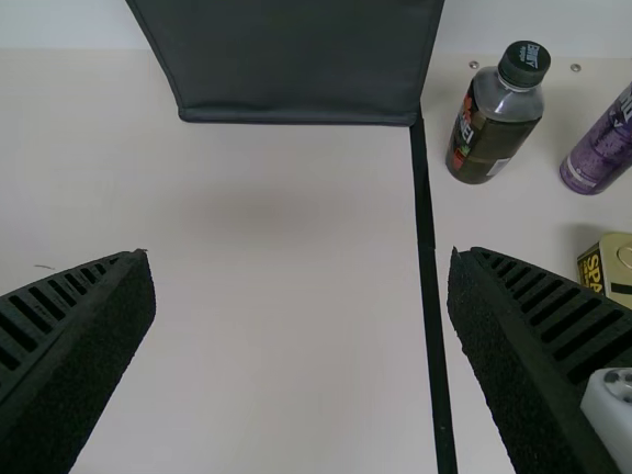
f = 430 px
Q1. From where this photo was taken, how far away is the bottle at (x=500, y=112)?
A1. Looks like 39.7 centimeters.

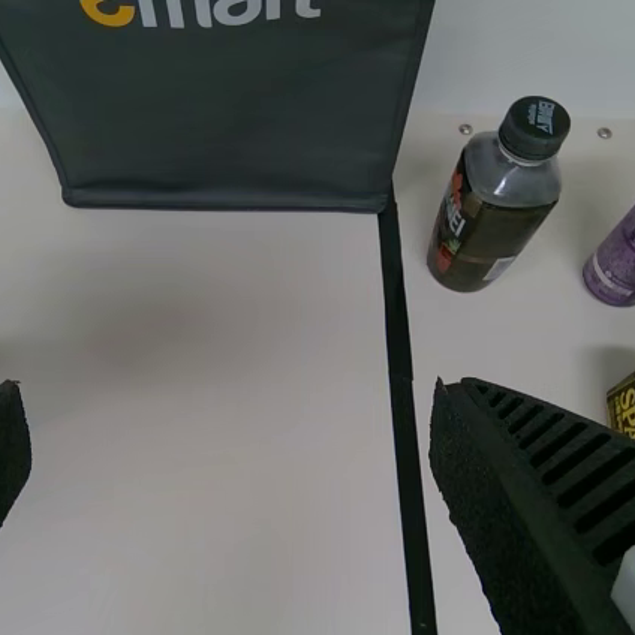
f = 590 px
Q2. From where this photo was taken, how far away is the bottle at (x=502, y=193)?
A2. Looks like 39.8 centimeters.

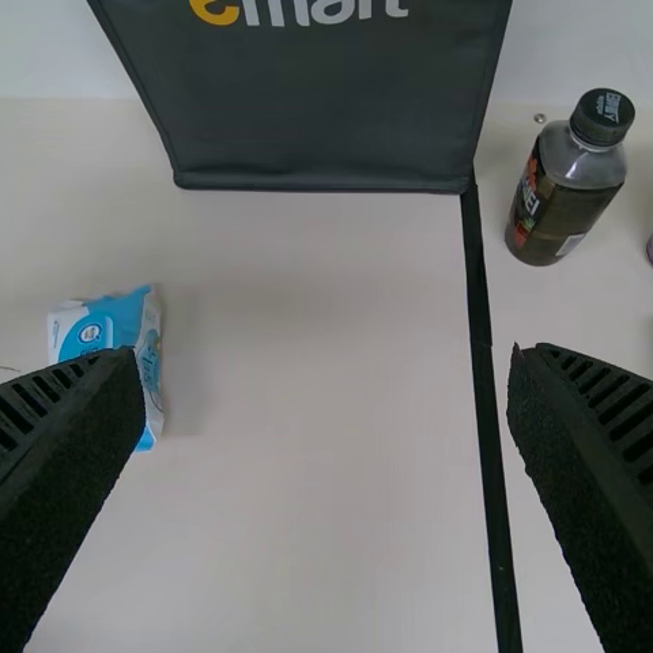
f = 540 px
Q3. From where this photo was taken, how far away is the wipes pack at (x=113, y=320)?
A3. Looks like 42.2 centimeters.

